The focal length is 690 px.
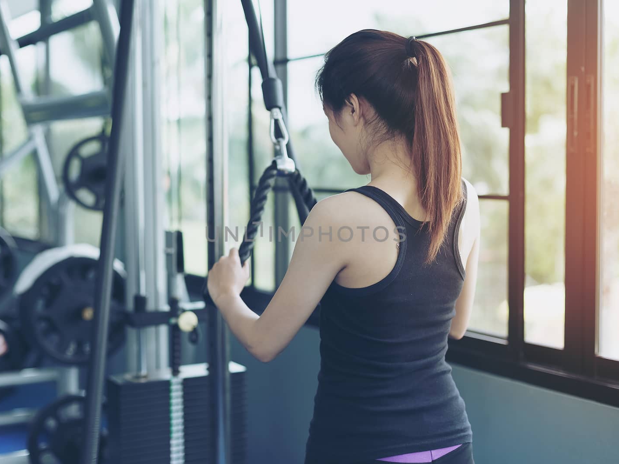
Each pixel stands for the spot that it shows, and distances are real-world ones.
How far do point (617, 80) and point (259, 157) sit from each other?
148 cm

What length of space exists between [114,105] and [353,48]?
684 mm

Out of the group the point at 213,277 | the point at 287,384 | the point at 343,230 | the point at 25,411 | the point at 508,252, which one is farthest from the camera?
the point at 25,411

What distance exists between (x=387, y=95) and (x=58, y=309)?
72.7 inches

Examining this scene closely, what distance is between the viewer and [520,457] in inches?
66.2

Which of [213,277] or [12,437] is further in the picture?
[12,437]

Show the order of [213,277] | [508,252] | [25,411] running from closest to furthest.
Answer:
1. [213,277]
2. [508,252]
3. [25,411]

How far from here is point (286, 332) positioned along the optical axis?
1068 mm

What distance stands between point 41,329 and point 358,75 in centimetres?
190

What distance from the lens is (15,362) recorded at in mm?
3292

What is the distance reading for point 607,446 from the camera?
4.90 feet

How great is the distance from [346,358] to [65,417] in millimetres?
1866

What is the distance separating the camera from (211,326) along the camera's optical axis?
5.04 ft

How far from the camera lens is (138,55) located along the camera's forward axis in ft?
6.20

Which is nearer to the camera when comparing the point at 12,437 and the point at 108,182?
the point at 108,182

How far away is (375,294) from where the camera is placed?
101 centimetres

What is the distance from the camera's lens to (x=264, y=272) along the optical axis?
9.09ft

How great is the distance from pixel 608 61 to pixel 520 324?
663 millimetres

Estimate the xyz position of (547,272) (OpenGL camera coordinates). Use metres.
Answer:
(0.76, -0.13, -2.20)

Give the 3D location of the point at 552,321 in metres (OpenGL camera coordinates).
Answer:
(0.63, -0.23, -1.81)

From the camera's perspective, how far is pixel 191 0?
10.3 feet

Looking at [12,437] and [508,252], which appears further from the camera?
[12,437]

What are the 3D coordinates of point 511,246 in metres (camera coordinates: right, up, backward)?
(0.51, -0.04, -1.75)
